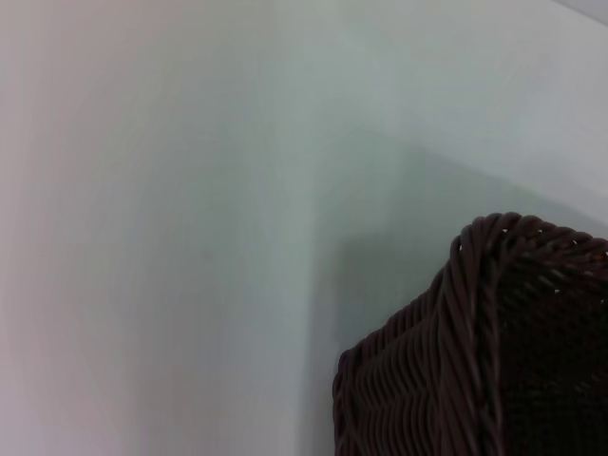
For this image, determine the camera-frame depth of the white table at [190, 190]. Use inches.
12.2 in
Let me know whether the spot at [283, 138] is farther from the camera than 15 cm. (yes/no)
yes
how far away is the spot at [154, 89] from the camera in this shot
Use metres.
0.314 m
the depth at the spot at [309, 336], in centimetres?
31.5 cm
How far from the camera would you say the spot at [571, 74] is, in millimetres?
432 mm
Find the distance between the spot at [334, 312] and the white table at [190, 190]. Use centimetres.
10.4 cm
